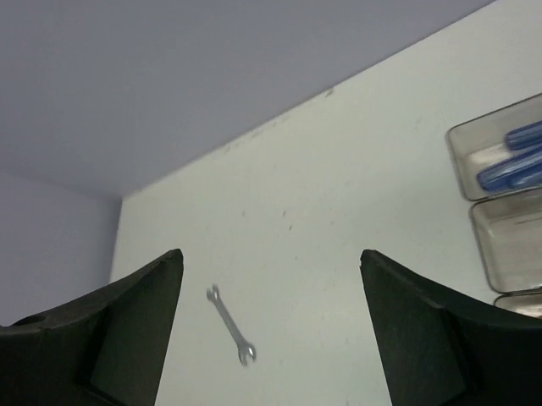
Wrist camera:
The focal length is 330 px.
[request] Quick sanity check: point (336, 45) more than 0.7m out from the camera?
[reply] no
[request] What's the distance to point (116, 284) from the camera position?
[reply] 0.103m
[request] is point (96, 380) more distant from the lens than point (286, 285)
[reply] no
[request] How much is the distance from point (116, 284) to point (96, 380)?
[reply] 0.031m
[request] For point (529, 128) and point (379, 111), whose distance to the camera is larger?
[reply] point (379, 111)
[request] Tell me the distance from the camera to point (287, 154).
[reply] 0.517m
[request] Next, the distance between point (336, 45) and point (379, 111).
[reply] 0.109m
